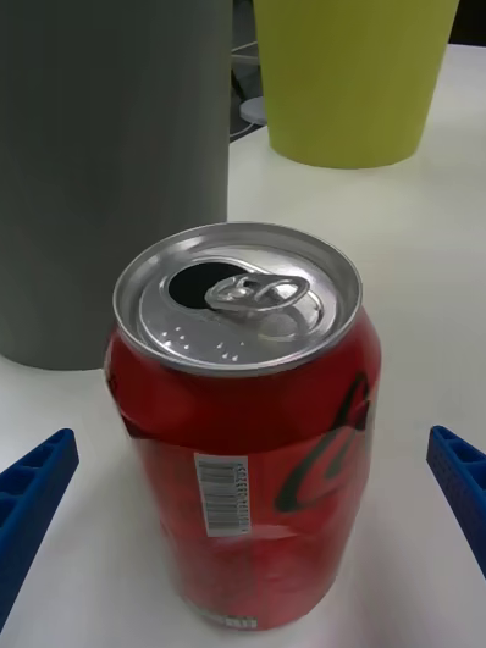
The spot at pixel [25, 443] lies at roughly 22.9 centimetres from the camera.
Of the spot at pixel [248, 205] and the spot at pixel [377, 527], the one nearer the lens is the spot at pixel [377, 527].
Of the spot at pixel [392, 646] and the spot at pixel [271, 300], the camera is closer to the spot at pixel [271, 300].
